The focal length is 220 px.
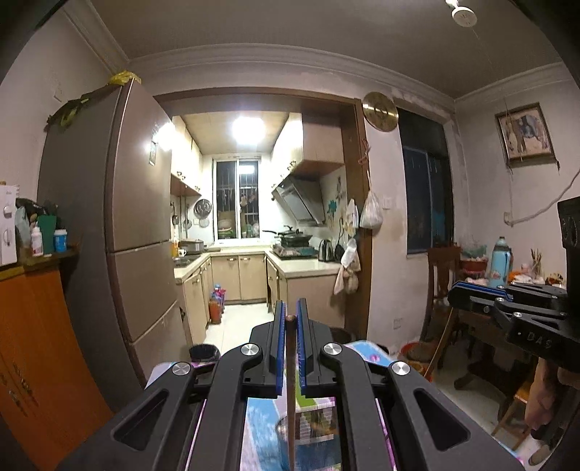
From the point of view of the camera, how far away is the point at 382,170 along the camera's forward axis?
1500 mm

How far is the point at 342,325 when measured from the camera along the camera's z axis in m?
1.878

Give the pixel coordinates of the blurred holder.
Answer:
(308, 429)

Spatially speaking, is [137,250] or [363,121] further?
[363,121]

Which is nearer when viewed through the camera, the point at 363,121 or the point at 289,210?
the point at 363,121

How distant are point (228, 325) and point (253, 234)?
5.452 feet

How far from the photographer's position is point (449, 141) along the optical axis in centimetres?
174.4

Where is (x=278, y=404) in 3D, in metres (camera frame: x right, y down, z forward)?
(-0.026, 0.399, 0.461)

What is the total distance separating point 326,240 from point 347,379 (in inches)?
81.64

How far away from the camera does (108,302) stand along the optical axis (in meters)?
0.607

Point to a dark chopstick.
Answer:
[291,391]

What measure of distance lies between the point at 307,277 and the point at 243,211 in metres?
2.234

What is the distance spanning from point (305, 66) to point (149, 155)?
4.343 feet

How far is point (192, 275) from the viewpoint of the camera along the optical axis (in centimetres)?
188.0

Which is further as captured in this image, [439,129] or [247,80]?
[439,129]

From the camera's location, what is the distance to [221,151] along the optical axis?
3199 millimetres

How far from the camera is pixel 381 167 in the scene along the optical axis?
149.7 cm

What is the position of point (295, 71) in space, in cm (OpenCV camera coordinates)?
(5.2, -131.1, 129.7)

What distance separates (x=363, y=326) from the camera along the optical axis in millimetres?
1621
